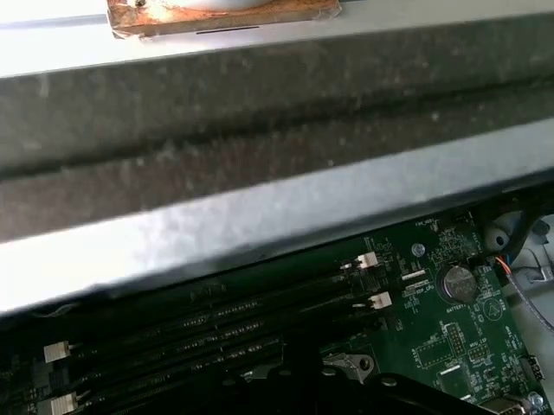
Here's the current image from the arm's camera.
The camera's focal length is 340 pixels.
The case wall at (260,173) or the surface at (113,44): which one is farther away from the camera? the surface at (113,44)
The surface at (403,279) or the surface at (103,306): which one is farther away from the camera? the surface at (403,279)
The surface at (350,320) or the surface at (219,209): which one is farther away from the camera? the surface at (350,320)
